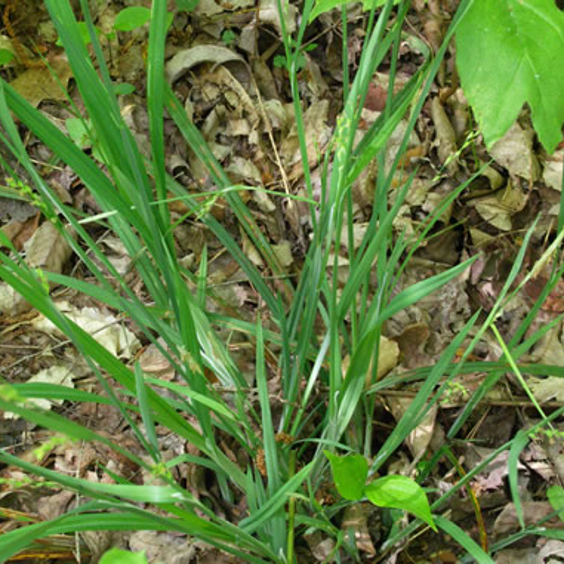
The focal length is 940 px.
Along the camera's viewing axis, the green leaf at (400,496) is 47 centimeters out.
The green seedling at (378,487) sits 48 centimeters from the camera.
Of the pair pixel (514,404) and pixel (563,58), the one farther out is pixel (514,404).
